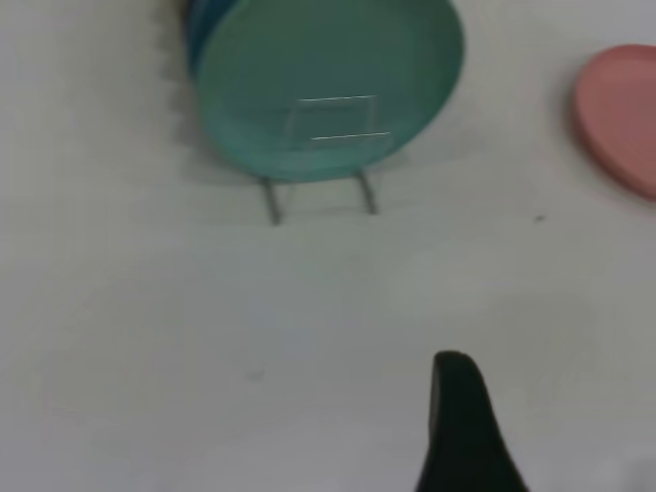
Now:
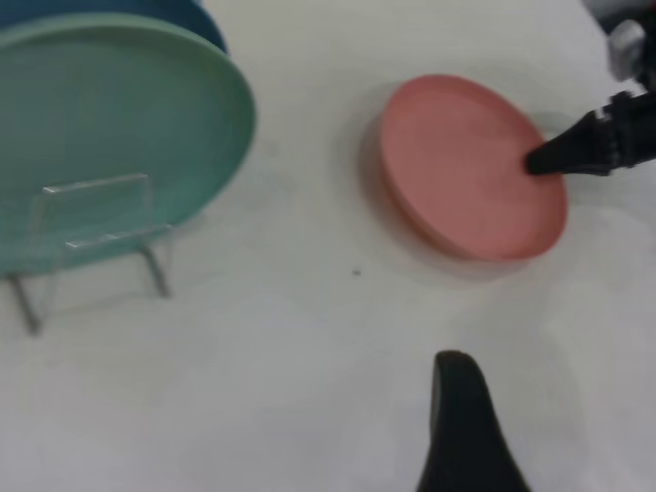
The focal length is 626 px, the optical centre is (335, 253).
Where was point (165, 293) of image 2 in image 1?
[373, 210]
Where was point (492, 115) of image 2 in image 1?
out of view
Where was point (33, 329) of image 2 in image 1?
[275, 220]
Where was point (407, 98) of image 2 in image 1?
[609, 69]
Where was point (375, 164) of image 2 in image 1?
[571, 126]
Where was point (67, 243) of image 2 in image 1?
[304, 160]
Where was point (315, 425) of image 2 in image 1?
[490, 331]
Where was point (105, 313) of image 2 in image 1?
[327, 217]
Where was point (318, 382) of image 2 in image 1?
[496, 298]
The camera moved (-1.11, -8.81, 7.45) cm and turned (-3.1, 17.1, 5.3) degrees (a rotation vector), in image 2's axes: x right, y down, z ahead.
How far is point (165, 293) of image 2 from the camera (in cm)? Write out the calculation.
Match in image 1: (373, 210)
Lens distortion: small
Corrected for the turn = (373, 210) rotated by (3.1, -17.1, -5.3) degrees = (177, 179)
Shift in y = 179 − 293 = -114 px
Pixels from centre = 179 − 253 = -74 px
Depth = (focal length × move down − pixels from centre × move ahead) / shift = (626 × (-8.81) − (-74) × 7.45) / (-114) = (-5515.06 − (-551.3)) / (-114) = -4963.76 / (-114) = 43.5 cm
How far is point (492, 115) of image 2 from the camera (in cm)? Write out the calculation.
Match in image 1: out of view, so can't triangulate
Depth ≈ 63.8 cm
